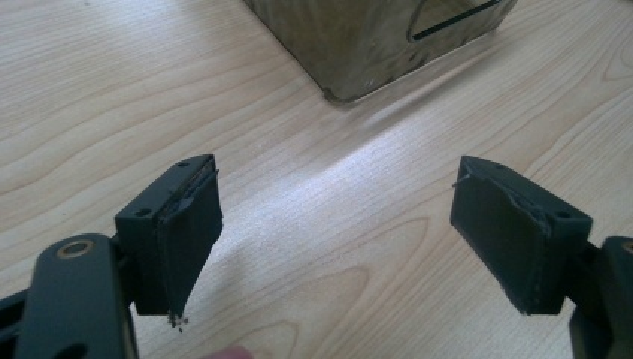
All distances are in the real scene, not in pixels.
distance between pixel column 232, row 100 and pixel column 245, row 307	10 cm
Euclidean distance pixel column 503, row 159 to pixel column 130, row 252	18 cm
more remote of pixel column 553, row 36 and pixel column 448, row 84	pixel column 553, row 36
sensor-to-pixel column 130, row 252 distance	7 cm
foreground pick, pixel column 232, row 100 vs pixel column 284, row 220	pixel column 284, row 220
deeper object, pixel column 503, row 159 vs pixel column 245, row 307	pixel column 503, row 159
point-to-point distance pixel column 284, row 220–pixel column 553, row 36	24 cm
